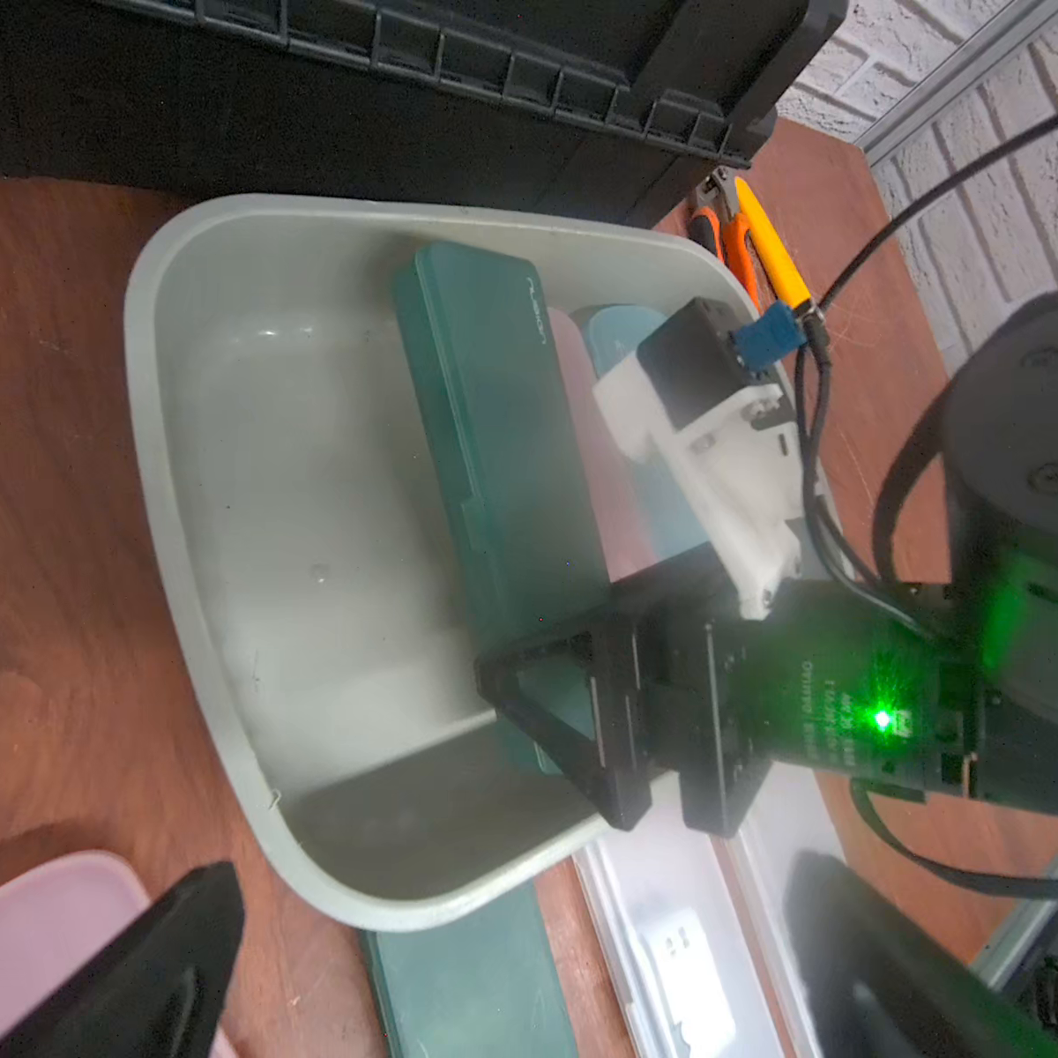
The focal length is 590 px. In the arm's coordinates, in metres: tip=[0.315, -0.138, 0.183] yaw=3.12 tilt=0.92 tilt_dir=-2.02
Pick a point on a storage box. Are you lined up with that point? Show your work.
Storage box: pixel (282, 506)
Going straight down, the gripper lands at: (317, 816)
Offset right in the image ≈ -0.027 m
Offset up in the image ≈ 0.115 m
Image right, in the arm's axes = (cos(yaw), sin(yaw)) = (cos(3.12), sin(3.12)) = (-1.000, 0.022)
Image up, in the arm's axes = (-sin(yaw), cos(yaw)) = (-0.022, -1.000)
Move = offset right * image right + offset up * image up = -0.027 * (-1.000, 0.022) + 0.115 * (-0.022, -1.000) = (0.024, -0.116) m
Target = tip + move = (0.315, -0.138) + (0.024, -0.116) = (0.339, -0.254) m
Distance to move = sqrt(0.024^2 + (-0.116)^2) = 0.118 m
Lined up (within 0.02 m)? 0.118 >= 0.02, so no
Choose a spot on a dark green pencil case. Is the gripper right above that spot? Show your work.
Dark green pencil case: pixel (493, 386)
Going straight down, the gripper lands at: (317, 816)
Offset right in the image ≈ 0.040 m
Offset up in the image ≈ 0.154 m
Image right, in the arm's axes = (cos(yaw), sin(yaw)) = (cos(3.12), sin(3.12)) = (-1.000, 0.022)
Image up, in the arm's axes = (-sin(yaw), cos(yaw)) = (-0.022, -1.000)
Move = offset right * image right + offset up * image up = 0.040 * (-1.000, 0.022) + 0.154 * (-0.022, -1.000) = (-0.043, -0.153) m
Target = tip + move = (0.315, -0.138) + (-0.043, -0.153) = (0.272, -0.291) m
Distance to move = sqrt((-0.043)^2 + (-0.153)^2) = 0.159 m
Lined up (within 0.02 m)? 0.159 >= 0.02, so no
